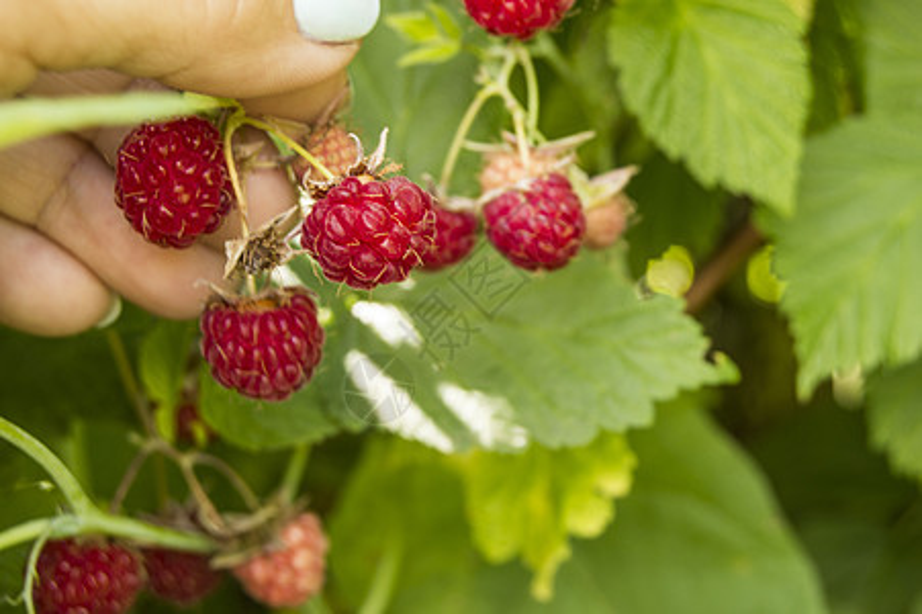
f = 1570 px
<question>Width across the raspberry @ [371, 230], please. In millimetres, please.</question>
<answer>I'd put it at 17 mm.</answer>
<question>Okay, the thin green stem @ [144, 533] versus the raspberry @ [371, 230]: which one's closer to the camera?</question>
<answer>It's the raspberry.</answer>
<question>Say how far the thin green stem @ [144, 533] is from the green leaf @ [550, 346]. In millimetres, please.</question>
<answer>approx 72 mm</answer>
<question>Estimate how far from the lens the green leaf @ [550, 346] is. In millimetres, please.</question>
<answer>261 mm from the camera.</answer>
